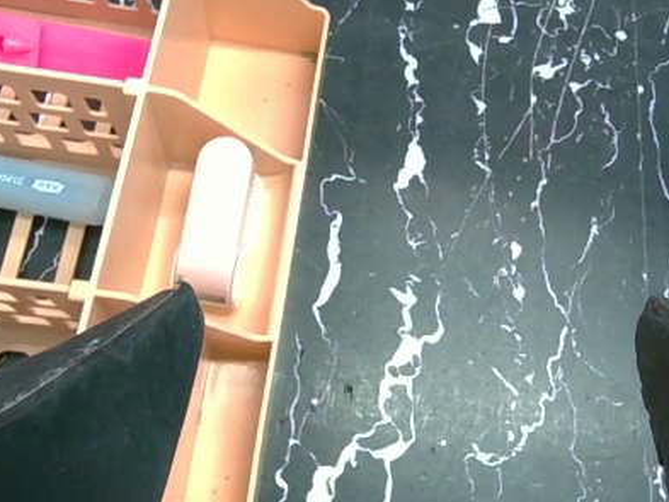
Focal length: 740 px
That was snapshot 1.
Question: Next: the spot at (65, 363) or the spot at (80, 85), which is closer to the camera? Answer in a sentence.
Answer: The nearer to the camera, of the spot at (65, 363) and the spot at (80, 85), is the spot at (65, 363).

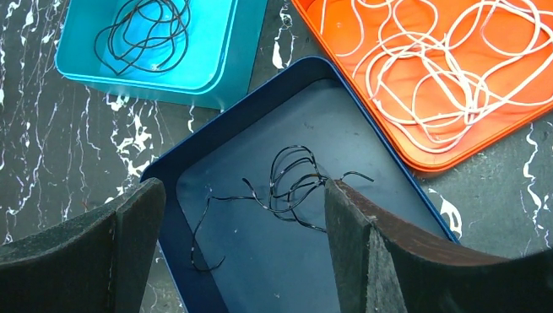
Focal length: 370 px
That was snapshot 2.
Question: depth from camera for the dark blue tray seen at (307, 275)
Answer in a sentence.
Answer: The camera is separated from the dark blue tray seen at (307, 275) by 29.7 centimeters.

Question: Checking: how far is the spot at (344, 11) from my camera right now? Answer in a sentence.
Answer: The camera sees the spot at (344, 11) at a depth of 31.4 centimeters.

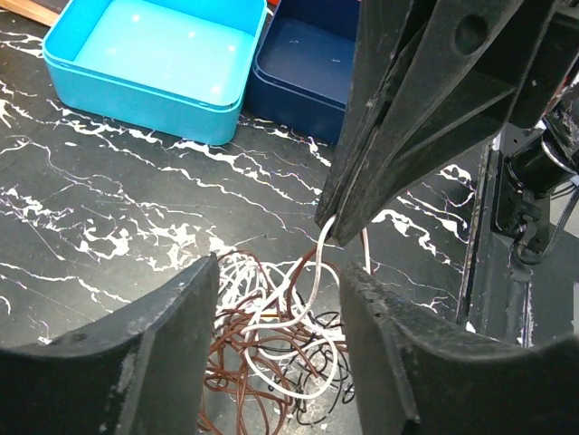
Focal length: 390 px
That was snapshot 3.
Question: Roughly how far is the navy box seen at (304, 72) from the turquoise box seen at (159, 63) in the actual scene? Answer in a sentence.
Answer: Measured point to point, the navy box seen at (304, 72) and the turquoise box seen at (159, 63) are 17.1 centimeters apart.

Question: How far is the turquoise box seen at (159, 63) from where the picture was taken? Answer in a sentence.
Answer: Seen from the camera, the turquoise box seen at (159, 63) lies at a depth of 43.6 centimeters.

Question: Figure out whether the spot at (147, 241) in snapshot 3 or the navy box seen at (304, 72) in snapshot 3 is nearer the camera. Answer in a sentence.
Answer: Looking at the navy box seen at (304, 72) in snapshot 3 and the spot at (147, 241) in snapshot 3, what sits nearer the lens is the spot at (147, 241) in snapshot 3.

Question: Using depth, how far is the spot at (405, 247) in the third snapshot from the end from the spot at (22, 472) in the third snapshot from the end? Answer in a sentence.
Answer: Measured point to point, the spot at (405, 247) in the third snapshot from the end and the spot at (22, 472) in the third snapshot from the end are 28.2 centimeters apart.

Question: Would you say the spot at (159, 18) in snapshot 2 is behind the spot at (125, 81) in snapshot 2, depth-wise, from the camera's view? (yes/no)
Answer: Yes.

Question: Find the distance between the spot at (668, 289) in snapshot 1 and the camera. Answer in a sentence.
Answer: The range from the camera to the spot at (668, 289) in snapshot 1 is 36.2 centimeters.

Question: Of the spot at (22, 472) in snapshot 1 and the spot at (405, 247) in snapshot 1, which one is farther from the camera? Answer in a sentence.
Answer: Given the spot at (405, 247) in snapshot 1 and the spot at (22, 472) in snapshot 1, the farther one from the lens is the spot at (405, 247) in snapshot 1.

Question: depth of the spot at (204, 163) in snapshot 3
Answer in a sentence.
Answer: From where the picture was taken, the spot at (204, 163) in snapshot 3 is about 39.4 centimeters away.

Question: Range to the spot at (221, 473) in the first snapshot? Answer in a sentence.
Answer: The spot at (221, 473) in the first snapshot appears at a camera distance of 31.9 centimeters.

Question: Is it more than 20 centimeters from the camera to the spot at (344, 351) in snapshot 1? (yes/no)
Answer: Yes.

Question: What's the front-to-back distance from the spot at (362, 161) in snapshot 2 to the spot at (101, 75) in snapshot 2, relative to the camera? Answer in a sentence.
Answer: Relative to the camera, the spot at (101, 75) in snapshot 2 is deeper than the spot at (362, 161) in snapshot 2 by 9.7 centimeters.

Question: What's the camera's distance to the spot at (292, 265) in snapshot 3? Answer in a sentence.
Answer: From the lens, the spot at (292, 265) in snapshot 3 is about 36.8 centimeters away.

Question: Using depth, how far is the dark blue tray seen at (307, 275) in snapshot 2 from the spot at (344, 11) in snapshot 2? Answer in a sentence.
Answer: Measured in 3D, the distance from the dark blue tray seen at (307, 275) in snapshot 2 to the spot at (344, 11) in snapshot 2 is 22.4 centimeters.

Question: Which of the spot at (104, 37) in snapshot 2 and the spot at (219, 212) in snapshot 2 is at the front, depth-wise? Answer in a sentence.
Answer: In the comparison between the spot at (104, 37) in snapshot 2 and the spot at (219, 212) in snapshot 2, the closer to the camera is the spot at (219, 212) in snapshot 2.

